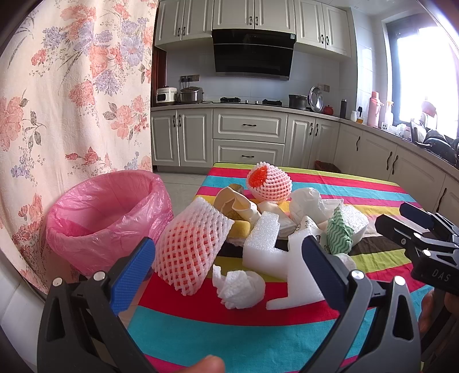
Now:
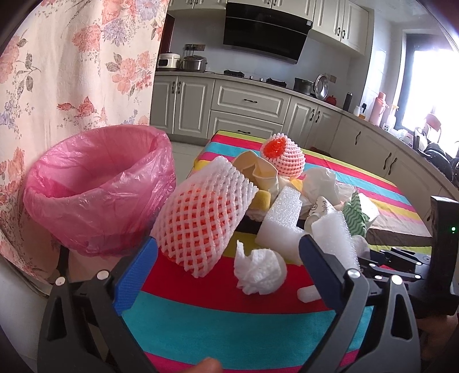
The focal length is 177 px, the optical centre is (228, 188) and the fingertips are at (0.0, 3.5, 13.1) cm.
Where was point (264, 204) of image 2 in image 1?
[243, 232]
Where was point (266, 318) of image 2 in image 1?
[246, 329]
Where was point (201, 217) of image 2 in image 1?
[184, 248]
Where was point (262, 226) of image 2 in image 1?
[244, 251]
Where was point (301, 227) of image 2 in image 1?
[280, 247]
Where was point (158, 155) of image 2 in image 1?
[151, 199]
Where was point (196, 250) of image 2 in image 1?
[182, 273]
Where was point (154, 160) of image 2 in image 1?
[148, 204]
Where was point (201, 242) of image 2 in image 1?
[185, 267]
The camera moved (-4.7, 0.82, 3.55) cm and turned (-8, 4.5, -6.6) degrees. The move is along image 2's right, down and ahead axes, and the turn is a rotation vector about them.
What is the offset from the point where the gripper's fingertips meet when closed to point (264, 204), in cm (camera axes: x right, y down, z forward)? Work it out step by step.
Match in image 1: (243, 232)
Lens distortion: small
With the camera's turn undone = (243, 232) rotated by (8, -4.5, 6.6) degrees = (225, 207)
Parallax in x = 225 − 264 = -39 px
Pixels from centre = 225 − 228 = -3 px
Depth = (focal length × move right − pixels from centre × move ahead) / parallax = (177 × (-4.7) − (-3) × 3.55) / (-39) = (-831.9 − (-10.65)) / (-39) = -821.25 / (-39) = 21.1 cm
Right of the camera = (x − centre x) × depth / focal length = (264 − 228) × 21.1 / 177 = 4.3 cm
Down from the camera = (y − centre y) × depth / focal length = (204 − 188) × 21.1 / 177 = 1.9 cm
From the fingertips = (right, down, depth) − fingertips = (4.3, 1.9, 21.1) − (0.0, 3.5, 13.1) = (4.3, -1.6, 8.0) cm
Between the fingers? no
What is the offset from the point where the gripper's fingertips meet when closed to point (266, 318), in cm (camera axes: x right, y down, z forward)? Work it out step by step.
Match in image 1: (246, 329)
Lens distortion: too large to triangulate
Depth by eye ≈ 14.1 cm
Right of the camera ≈ 3.9 cm
Down from the camera ≈ 13.2 cm
From the fingertips = (right, down, depth) − fingertips = (3.9, 13.2, 14.1) − (0.0, 3.5, 13.1) = (3.9, 9.7, 1.0) cm
Between the fingers? no
